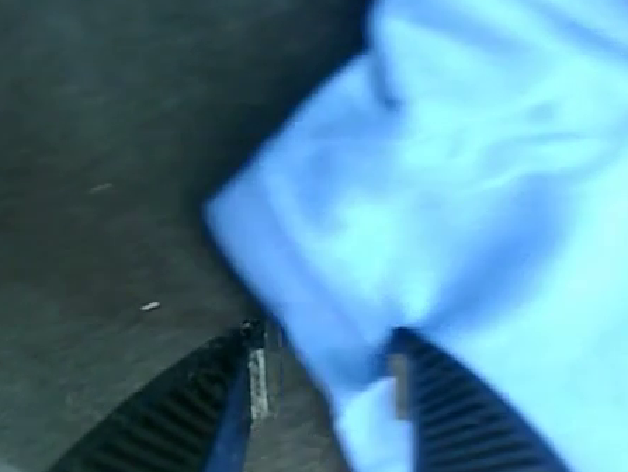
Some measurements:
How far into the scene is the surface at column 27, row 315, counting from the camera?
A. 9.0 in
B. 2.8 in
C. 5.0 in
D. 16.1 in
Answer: C
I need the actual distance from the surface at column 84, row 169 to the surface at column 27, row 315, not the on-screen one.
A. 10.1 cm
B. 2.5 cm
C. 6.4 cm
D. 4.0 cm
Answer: D
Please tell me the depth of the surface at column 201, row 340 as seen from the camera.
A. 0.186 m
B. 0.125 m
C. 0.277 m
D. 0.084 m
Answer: B
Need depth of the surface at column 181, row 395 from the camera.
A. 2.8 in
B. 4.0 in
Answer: B
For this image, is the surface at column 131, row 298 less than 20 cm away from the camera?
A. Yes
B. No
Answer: A
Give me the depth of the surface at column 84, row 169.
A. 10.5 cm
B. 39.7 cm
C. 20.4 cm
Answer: A
